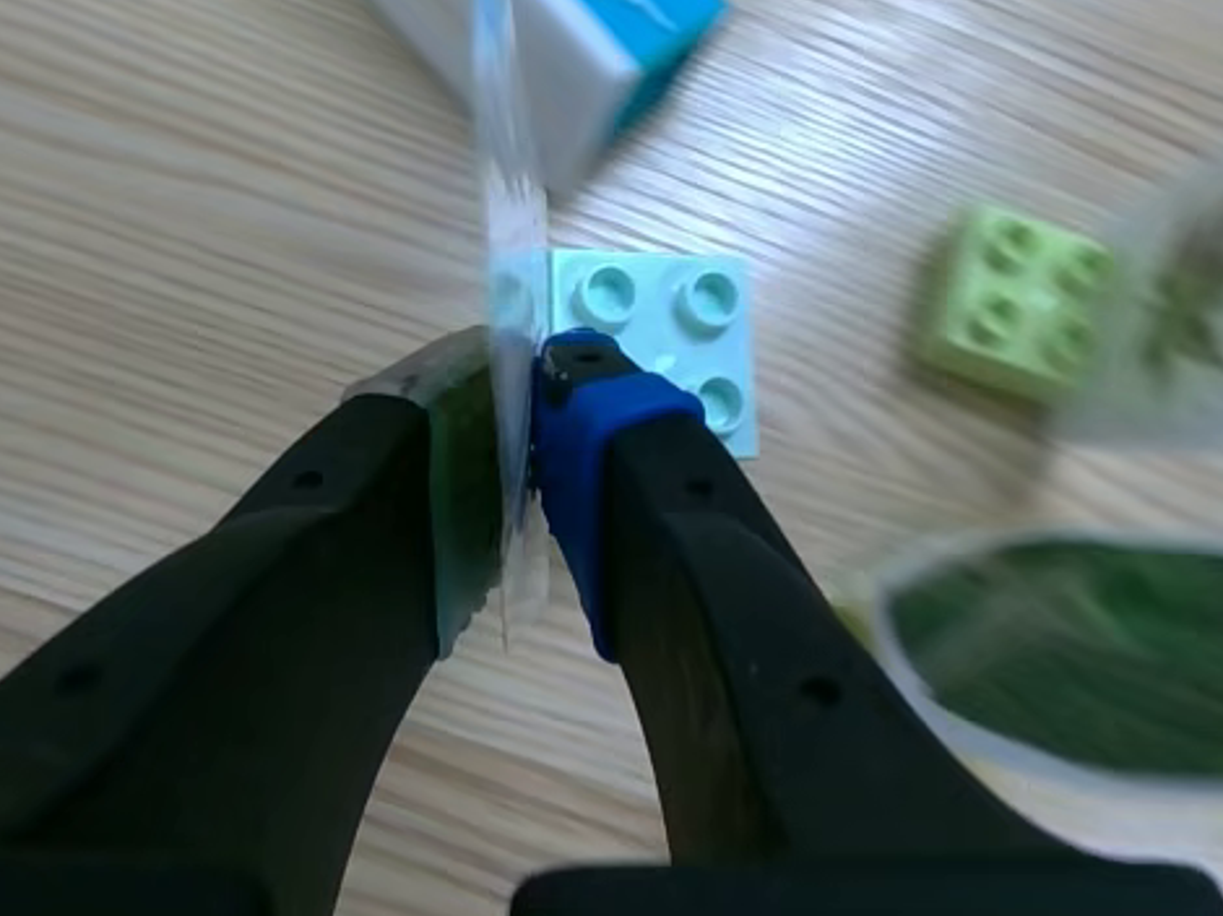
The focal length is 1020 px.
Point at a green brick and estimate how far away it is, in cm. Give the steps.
Location: (1021, 282)
Opposite edges: (991, 388), (1043, 224)
Size in the image = √((1043 - 991)² + (388 - 224)²) = 172 px
True size ≈ 3.7 cm
Distance from the camera = focal length × true size / size in the image = 1020 × 3.7 / 172 = 21.9 cm
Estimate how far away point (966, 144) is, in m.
0.239
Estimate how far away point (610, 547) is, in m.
0.106
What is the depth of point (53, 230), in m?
0.203
